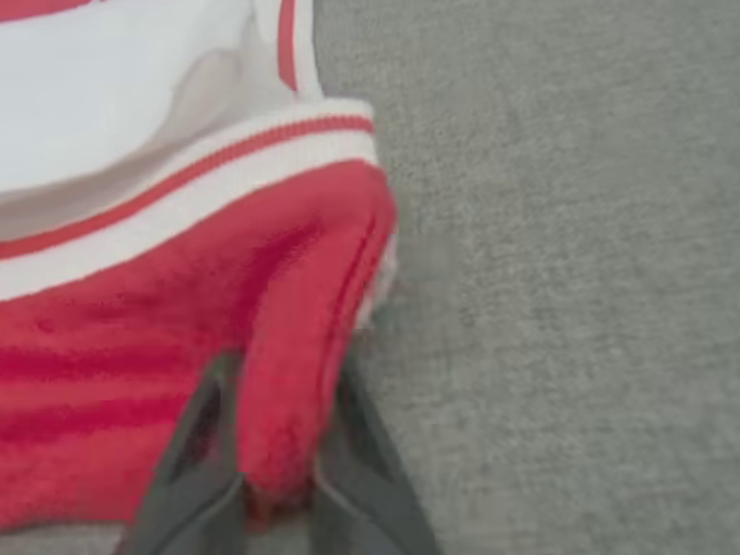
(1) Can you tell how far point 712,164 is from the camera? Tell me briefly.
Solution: Relative to the camera, point 712,164 sits at a depth of 4.6 inches.
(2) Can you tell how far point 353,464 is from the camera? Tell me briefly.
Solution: Relative to the camera, point 353,464 sits at a depth of 3.0 inches.
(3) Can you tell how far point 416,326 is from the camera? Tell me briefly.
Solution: Relative to the camera, point 416,326 sits at a depth of 4.1 inches.
